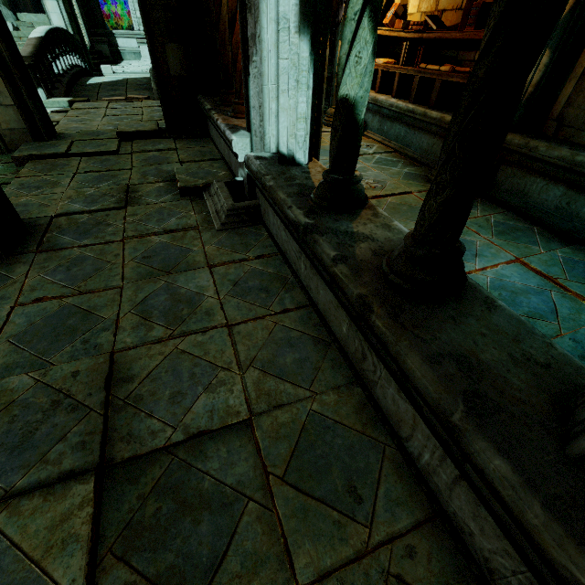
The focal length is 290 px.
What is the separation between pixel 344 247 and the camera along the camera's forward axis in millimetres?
1783

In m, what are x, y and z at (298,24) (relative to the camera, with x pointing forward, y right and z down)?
(2.18, 0.04, -2.00)

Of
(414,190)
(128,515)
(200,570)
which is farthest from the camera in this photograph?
(414,190)

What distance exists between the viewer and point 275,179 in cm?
257

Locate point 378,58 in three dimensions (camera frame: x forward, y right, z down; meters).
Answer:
(6.55, 1.93, -5.25)

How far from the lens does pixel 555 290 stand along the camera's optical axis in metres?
2.84

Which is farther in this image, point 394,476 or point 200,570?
point 394,476

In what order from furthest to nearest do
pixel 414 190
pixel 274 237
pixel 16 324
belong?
pixel 414 190
pixel 274 237
pixel 16 324

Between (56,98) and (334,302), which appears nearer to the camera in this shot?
(334,302)

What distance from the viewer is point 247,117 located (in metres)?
3.65

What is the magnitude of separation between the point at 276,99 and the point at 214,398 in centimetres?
273

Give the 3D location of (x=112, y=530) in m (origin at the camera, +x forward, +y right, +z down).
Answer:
(1.38, -0.84, 1.12)

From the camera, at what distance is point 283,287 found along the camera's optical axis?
2.68 m

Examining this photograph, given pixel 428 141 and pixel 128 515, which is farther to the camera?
pixel 428 141

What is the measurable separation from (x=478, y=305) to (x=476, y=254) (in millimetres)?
2175

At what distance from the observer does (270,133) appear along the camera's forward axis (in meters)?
3.01

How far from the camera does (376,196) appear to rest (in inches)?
167

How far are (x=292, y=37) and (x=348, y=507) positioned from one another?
10.3ft

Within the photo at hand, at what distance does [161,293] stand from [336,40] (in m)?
7.51

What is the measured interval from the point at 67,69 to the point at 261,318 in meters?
14.7

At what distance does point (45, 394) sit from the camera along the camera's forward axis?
1810 mm

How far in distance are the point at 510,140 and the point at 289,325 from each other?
4.04 m

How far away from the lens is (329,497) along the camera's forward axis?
1.47 m
